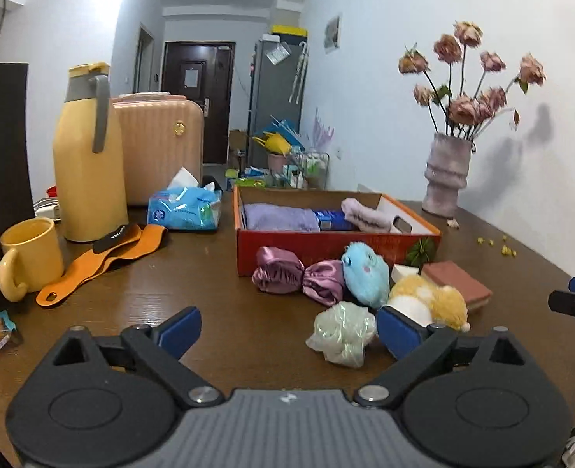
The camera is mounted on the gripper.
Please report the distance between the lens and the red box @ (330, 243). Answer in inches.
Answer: around 15.2 inches
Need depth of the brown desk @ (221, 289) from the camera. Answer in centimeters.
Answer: around 36.0 centimeters
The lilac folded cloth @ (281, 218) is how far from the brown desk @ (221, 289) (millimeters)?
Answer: around 210 millimeters
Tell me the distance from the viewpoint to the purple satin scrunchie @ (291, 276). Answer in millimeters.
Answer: around 354 millimeters
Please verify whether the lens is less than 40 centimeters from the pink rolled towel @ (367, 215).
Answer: no
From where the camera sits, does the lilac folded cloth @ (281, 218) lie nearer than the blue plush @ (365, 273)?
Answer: no
